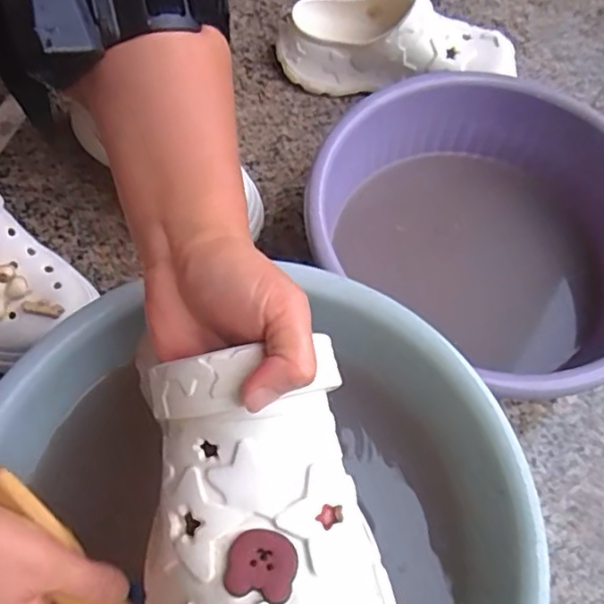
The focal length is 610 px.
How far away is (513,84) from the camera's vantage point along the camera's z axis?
1.799 ft

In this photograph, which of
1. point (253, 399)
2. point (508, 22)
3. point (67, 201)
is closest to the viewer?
point (253, 399)

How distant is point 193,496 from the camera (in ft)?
0.915

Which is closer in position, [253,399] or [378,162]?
[253,399]

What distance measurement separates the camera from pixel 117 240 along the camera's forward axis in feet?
1.875

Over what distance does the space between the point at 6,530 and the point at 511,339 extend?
20.57 inches

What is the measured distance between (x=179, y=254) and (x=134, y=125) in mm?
66

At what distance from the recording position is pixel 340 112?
2.158 feet

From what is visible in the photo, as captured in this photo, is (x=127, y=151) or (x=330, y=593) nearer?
(x=330, y=593)

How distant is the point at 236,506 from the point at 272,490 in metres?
0.018

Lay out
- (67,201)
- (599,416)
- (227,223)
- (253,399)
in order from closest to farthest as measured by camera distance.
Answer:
(253,399) → (227,223) → (599,416) → (67,201)

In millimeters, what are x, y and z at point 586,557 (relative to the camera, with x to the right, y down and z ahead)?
(222, 199, 474)

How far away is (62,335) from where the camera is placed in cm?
38.9

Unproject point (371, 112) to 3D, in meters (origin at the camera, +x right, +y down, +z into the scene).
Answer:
(0.059, -0.163, 0.527)

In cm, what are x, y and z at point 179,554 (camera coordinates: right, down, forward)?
(-5.6, 11.5, 27.5)

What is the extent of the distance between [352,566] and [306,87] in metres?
0.526

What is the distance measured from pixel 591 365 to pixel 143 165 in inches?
13.25

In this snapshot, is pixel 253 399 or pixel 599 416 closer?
pixel 253 399

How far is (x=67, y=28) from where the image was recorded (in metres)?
0.267

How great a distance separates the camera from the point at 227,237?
0.898ft

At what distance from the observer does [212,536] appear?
0.888 ft

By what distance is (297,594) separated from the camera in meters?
0.255

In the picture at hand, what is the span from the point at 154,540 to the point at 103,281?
30.6cm
